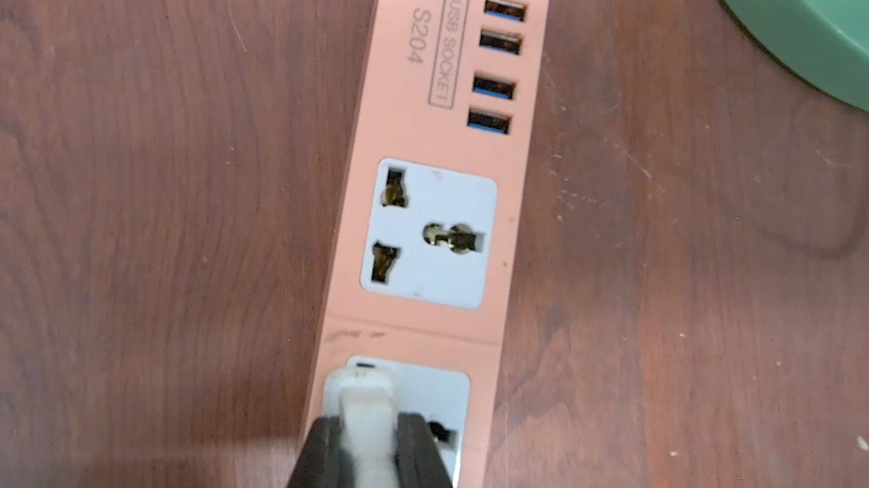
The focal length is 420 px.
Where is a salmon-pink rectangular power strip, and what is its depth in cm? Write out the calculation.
Pixel: (438, 159)
Opposite edges: (341, 210), (516, 238)
Span in the image = √((516 − 341)² + (238 − 210)²) = 177 px
True span ≈ 4.5 cm
Distance = focal length × true span ÷ span in the image = 420 × 4.5 ÷ 177 = 10.7 cm
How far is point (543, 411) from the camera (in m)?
0.15
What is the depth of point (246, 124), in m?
0.14
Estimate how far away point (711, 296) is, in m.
0.16
